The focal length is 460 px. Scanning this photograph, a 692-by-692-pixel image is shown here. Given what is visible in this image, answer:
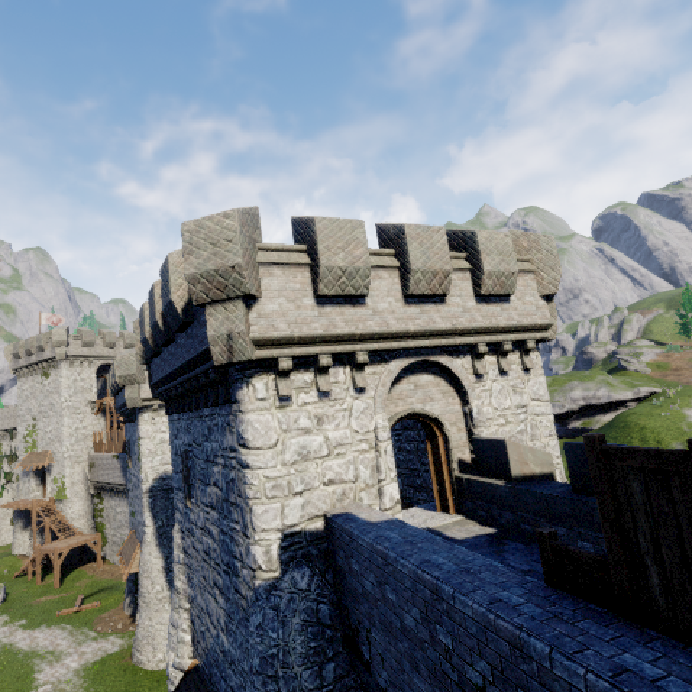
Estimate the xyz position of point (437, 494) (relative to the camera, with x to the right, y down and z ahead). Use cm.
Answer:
(247, 404, 1308)

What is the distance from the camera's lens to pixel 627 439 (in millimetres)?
45186

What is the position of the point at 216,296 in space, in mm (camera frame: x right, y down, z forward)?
(-2742, -1056, 9544)

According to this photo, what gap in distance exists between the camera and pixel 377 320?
11.4 m

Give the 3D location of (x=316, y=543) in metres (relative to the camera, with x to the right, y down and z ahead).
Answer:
(-0.67, 4.27, 10.20)

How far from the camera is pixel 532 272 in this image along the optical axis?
578 inches

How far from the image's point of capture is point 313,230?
10434mm

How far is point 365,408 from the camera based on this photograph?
1139cm

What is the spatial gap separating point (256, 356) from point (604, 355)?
7953cm

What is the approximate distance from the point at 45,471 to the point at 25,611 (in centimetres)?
1726

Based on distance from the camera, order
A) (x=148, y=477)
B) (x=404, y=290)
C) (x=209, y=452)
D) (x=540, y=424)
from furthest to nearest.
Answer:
(x=148, y=477) > (x=540, y=424) > (x=209, y=452) > (x=404, y=290)

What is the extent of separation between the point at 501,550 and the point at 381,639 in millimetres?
3292

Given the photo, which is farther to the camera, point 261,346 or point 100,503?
point 100,503

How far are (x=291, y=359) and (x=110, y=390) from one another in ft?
93.7

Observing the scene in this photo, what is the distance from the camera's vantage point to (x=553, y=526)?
9625 millimetres

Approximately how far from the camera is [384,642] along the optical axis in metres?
7.77

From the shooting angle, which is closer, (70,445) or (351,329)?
(351,329)

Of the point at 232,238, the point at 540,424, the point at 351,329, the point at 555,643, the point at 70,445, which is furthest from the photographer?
the point at 70,445

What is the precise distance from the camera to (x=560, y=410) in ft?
184

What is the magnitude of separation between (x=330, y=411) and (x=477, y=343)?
4.86m

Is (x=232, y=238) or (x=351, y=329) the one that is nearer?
(x=232, y=238)

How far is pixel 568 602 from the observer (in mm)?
5111

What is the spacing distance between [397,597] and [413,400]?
6.03 m
